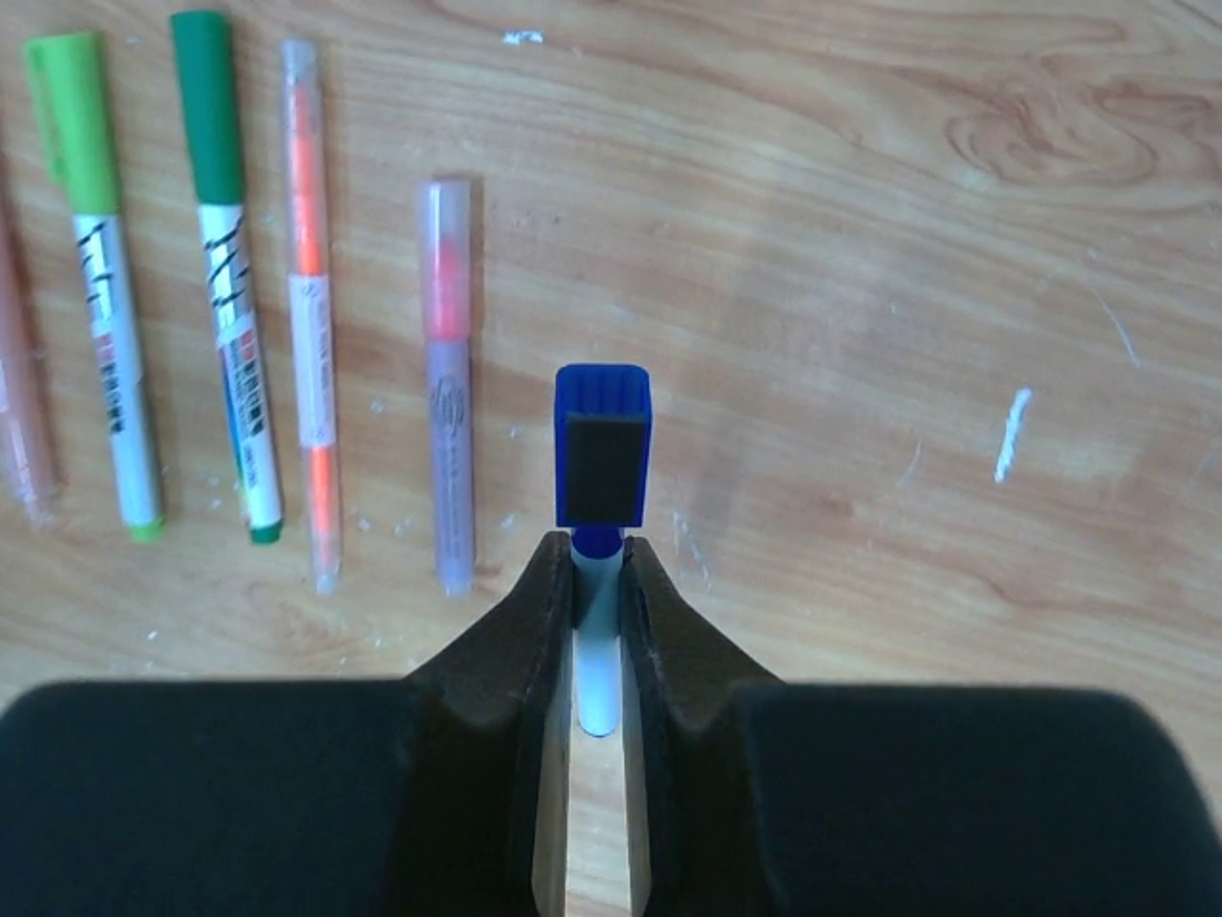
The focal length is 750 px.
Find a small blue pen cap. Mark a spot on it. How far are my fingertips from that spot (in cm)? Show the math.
Where the fingertips would meet: pixel (573, 552), depth: about 14.9 cm
Small blue pen cap: pixel (604, 409), depth: about 10.0 cm
Forward = object depth - fingertip depth = 10.0 - 14.9 = -4.9 cm
Right of the fingertips: about 0.6 cm
Down from the fingertips: about -2.5 cm
Straight-line distance = sqrt(forward^2 + right^2 + down^2) = sqrt((-4.9)^2 + 0.6^2 + (-2.5)^2) = 5.5 cm
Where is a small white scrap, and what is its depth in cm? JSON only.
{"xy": [1024, 392], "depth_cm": 18.8}
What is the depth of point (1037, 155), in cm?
16.6
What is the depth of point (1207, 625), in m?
0.21
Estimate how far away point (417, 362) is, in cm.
20.4
